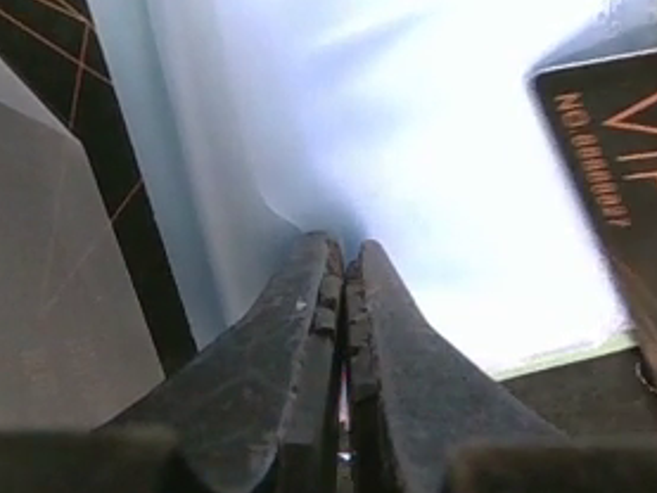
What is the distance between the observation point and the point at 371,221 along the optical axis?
0.496ft

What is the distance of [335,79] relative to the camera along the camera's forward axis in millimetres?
138

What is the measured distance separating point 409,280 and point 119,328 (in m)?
0.044

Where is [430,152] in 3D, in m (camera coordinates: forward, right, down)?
(0.147, 0.015, -0.014)

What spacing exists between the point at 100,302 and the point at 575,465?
122mm

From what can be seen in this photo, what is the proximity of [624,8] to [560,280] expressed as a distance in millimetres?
46

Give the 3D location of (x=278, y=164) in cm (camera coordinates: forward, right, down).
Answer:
(14.3, -0.7, -1.2)

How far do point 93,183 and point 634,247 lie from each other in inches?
3.04

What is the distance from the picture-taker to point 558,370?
0.578 ft

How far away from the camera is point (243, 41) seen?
132 millimetres

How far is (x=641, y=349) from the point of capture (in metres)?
0.165

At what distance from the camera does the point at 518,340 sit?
0.557 ft

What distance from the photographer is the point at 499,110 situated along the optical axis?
14.5cm

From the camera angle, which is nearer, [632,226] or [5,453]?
[5,453]

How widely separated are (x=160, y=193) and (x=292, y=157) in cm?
1.9

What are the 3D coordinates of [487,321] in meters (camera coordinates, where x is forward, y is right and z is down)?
(0.166, 0.026, 0.012)

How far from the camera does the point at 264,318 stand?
0.108 meters

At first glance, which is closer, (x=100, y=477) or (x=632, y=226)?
(x=100, y=477)

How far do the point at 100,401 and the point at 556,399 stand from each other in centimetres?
7.7

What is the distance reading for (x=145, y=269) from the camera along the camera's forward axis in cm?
14.7
